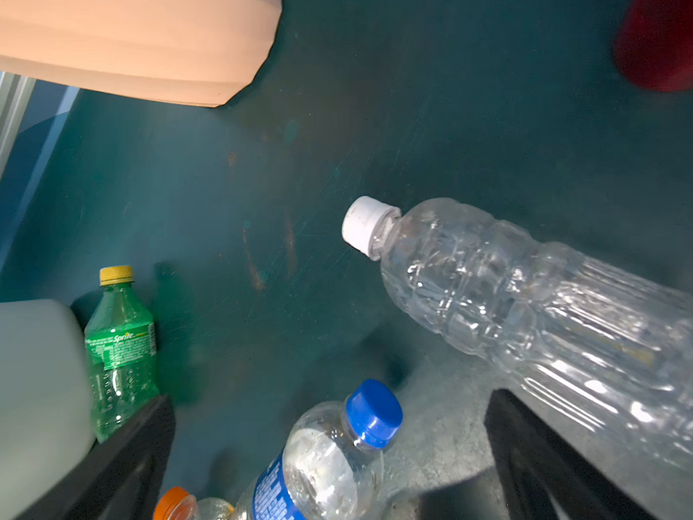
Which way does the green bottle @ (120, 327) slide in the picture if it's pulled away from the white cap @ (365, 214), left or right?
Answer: Left.
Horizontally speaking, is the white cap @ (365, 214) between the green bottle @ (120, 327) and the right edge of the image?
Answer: Yes.
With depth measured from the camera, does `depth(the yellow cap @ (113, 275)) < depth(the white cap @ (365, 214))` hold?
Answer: No.
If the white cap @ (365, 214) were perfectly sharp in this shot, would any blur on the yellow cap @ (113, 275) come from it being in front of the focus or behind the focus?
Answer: Behind the focus.
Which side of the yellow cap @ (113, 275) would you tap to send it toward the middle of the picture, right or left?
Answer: Left.
